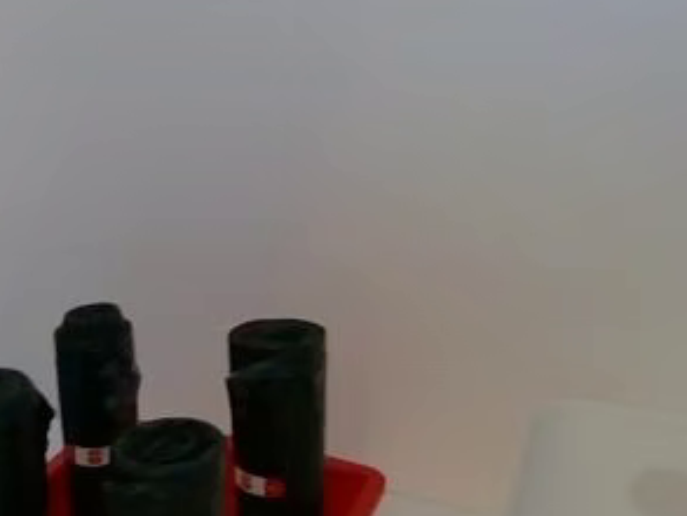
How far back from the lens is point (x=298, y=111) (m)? About 0.559 m
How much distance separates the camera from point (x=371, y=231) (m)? About 0.565 m
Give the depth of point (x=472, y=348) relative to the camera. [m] About 0.567 m
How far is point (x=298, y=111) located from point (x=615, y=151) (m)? About 0.179 m
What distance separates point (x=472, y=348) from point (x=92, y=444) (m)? About 0.238 m
